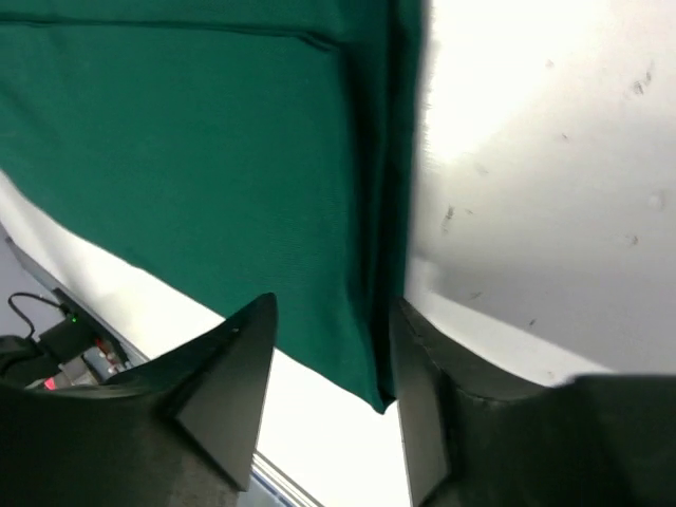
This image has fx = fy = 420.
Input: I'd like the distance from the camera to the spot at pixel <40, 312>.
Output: 0.884m
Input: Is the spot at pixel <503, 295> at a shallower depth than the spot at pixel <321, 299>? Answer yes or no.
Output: yes
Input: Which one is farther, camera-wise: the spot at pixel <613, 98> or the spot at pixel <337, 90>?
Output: the spot at pixel <337, 90>
